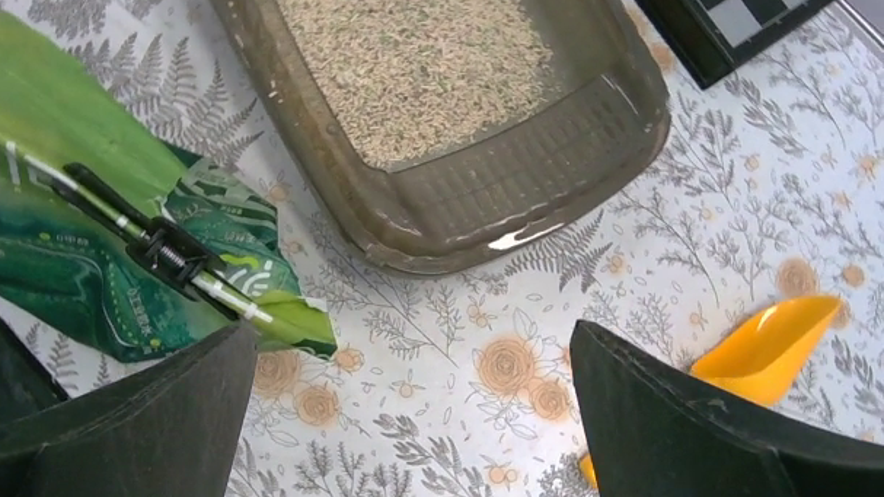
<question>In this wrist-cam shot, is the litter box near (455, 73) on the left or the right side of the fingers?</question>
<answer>Right.</answer>
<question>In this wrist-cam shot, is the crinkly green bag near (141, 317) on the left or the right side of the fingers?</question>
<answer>Left.</answer>
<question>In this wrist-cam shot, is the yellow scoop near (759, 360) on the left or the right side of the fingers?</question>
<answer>Right.</answer>
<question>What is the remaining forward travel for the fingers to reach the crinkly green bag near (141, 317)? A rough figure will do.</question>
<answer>~8 cm.</answer>
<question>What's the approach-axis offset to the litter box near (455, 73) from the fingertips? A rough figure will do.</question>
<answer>~31 cm.</answer>
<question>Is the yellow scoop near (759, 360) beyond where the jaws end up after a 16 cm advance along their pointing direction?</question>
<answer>No.</answer>
